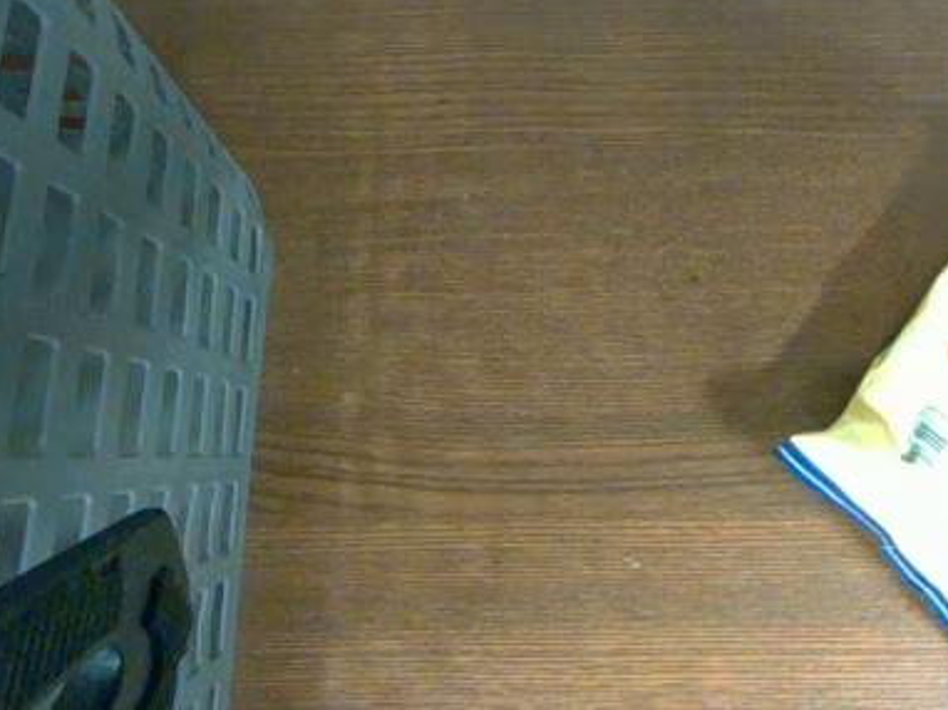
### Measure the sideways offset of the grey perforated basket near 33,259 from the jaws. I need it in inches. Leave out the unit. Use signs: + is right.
-5.0

